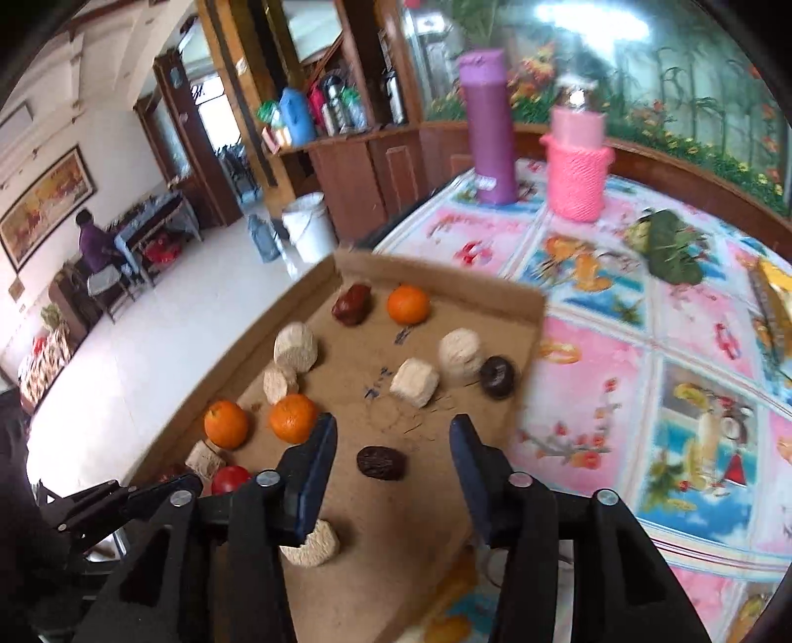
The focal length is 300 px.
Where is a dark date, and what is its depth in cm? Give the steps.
Position in the image: (382, 463)
Endpoints: (356, 461), (407, 465)
Apparent size = sqrt((407 - 356)^2 + (465 - 461)^2) = 51 px
Physical size ≈ 2.8 cm
Distance from the camera = focal length * physical size / apparent size = 300 * 2.8 / 51 = 16.5 cm
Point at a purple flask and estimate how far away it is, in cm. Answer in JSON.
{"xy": [488, 129], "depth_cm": 29.8}
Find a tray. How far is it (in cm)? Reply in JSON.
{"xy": [436, 534], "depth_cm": 13.8}
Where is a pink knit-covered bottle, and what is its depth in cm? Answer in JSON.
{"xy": [579, 163], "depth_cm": 25.3}
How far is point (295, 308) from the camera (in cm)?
26.8
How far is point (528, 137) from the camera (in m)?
0.89
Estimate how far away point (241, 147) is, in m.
3.21
